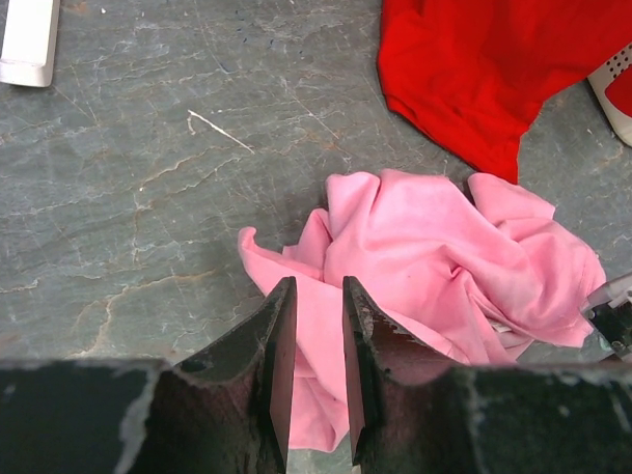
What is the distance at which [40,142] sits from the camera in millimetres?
318

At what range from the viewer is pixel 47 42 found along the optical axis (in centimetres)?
32.4

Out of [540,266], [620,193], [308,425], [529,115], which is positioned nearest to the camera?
[308,425]

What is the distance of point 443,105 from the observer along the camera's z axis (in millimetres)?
444

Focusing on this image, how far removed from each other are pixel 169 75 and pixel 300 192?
16.1 cm

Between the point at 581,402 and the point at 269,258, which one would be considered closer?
the point at 581,402

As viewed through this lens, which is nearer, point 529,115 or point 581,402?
point 581,402

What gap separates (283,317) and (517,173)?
1.433 ft

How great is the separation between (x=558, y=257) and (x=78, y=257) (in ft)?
1.343

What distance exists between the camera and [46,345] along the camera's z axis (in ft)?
0.919

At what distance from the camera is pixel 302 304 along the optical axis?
0.274 meters

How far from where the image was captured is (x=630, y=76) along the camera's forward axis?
1.312ft

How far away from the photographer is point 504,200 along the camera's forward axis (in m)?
0.406

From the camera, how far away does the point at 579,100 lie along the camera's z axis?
21.87 inches

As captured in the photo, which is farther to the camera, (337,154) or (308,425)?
(337,154)

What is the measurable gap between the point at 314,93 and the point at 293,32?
0.077m

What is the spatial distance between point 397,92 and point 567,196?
251 mm

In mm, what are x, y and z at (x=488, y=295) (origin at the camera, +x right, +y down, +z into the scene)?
(150, 51, 349)

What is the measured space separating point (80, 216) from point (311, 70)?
10.33 inches

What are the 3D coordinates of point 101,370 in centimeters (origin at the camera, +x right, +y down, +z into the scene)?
(-1.8, 1.1, 3.4)

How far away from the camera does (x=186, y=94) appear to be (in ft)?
1.212

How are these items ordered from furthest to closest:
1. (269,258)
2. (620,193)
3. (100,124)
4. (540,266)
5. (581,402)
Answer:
(620,193), (540,266), (100,124), (269,258), (581,402)

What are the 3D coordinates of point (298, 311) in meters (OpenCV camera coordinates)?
(-0.012, 0.050, 0.274)
